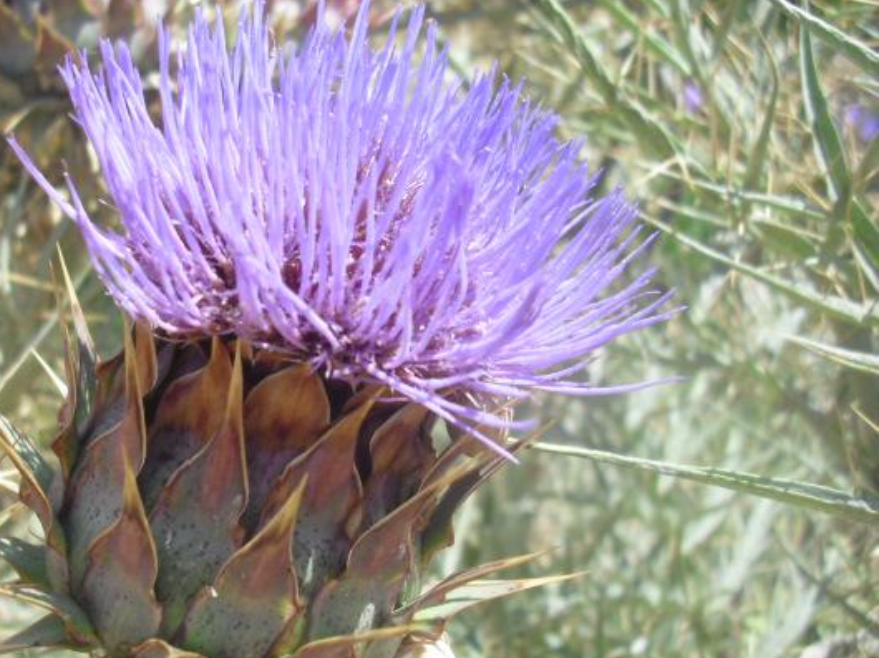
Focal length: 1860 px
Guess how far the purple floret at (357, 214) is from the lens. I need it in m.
Approx. 0.175m.
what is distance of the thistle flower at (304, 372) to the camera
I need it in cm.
Approx. 16.9cm.
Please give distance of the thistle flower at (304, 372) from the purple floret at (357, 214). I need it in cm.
Approx. 1.7cm.
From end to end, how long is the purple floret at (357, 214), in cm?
Approx. 6.4cm.
